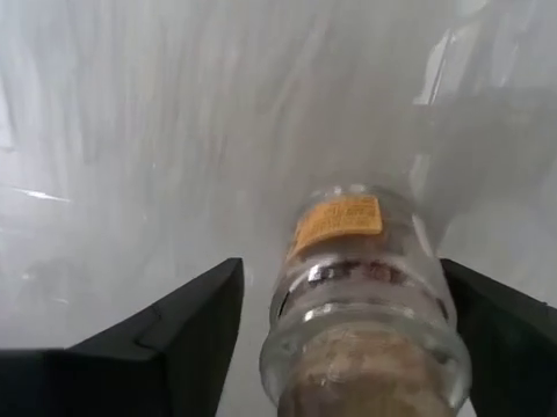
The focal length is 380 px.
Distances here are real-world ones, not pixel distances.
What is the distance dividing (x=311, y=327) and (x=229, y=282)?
3.2 centimetres

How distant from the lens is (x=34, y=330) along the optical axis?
0.151 meters

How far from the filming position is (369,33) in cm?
8.7

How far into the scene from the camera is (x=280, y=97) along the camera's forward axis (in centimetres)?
9.8

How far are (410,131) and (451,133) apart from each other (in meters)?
0.011

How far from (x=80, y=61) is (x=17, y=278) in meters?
0.085

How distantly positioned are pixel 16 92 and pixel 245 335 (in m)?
0.102

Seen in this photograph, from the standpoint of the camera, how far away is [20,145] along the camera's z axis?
4.58 inches

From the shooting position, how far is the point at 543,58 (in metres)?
0.083

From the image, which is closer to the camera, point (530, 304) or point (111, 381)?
point (111, 381)

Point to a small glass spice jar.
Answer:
(357, 307)

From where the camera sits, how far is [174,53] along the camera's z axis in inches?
3.84

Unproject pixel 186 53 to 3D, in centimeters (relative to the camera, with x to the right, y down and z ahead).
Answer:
(-2.3, -3.9, 9.7)

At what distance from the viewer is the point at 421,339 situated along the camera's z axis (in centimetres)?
5.9

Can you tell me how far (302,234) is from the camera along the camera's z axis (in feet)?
0.298

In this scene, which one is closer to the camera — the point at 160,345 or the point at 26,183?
the point at 160,345

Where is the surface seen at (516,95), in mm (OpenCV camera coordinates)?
(59, -28, 87)

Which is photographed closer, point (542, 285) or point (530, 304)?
point (530, 304)
